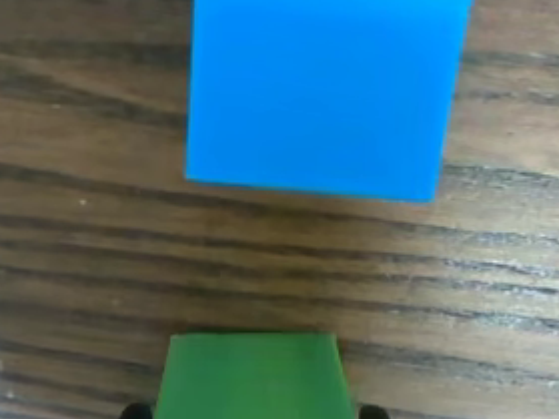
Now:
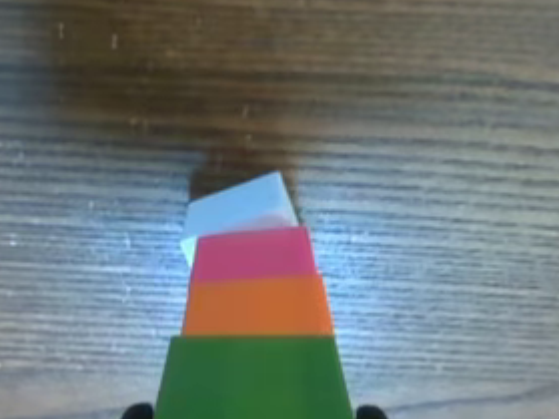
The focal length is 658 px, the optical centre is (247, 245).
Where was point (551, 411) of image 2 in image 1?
out of view
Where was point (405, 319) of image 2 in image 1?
out of view
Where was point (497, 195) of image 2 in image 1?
out of view
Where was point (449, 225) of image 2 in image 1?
out of view
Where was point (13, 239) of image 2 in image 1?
out of view
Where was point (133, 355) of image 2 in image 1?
out of view
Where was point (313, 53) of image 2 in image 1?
out of view
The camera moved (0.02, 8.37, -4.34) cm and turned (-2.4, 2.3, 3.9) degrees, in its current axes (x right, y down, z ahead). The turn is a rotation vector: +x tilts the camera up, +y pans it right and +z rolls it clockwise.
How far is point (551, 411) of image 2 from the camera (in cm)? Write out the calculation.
In image 1: out of view, so can't triangulate
Depth by eye ≈ 20.3 cm
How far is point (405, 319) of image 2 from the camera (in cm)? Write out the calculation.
In image 1: out of view, so can't triangulate
Depth by eye ≈ 18.9 cm
